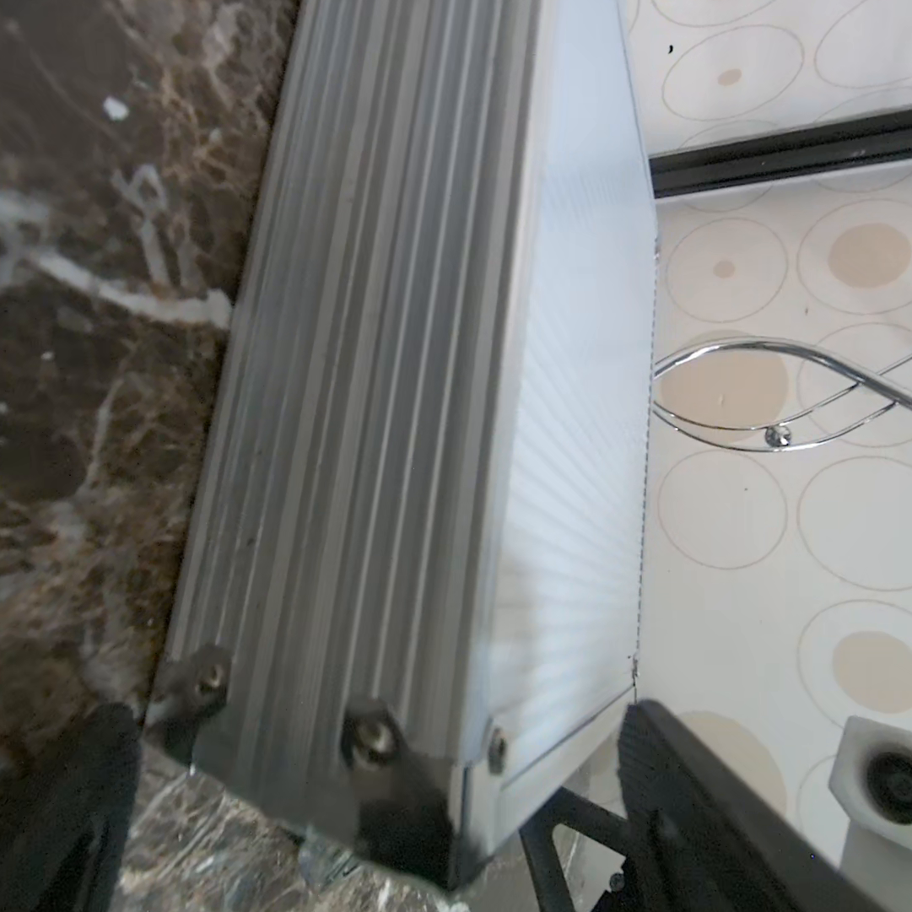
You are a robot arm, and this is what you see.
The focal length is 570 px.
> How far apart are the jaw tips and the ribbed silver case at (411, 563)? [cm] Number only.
3.1
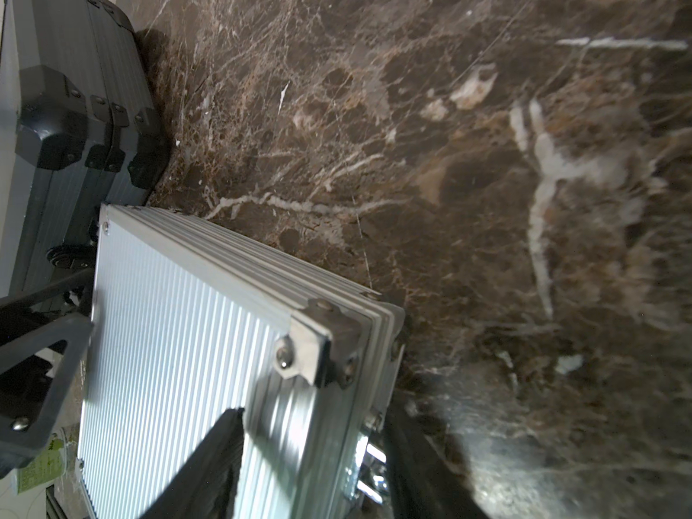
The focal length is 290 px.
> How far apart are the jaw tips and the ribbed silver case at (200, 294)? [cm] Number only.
6.1
